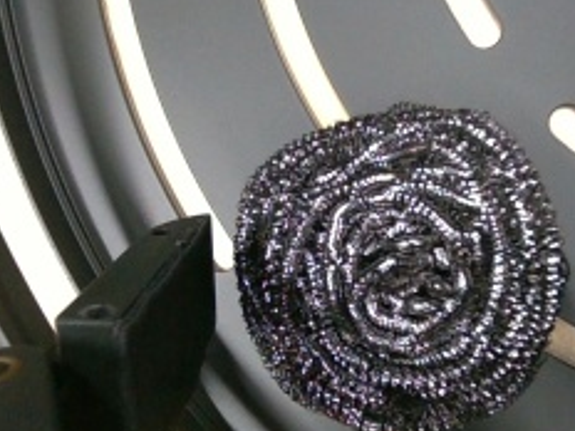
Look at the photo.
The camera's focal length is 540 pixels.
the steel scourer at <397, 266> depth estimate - 98mm.
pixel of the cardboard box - Not in this picture.
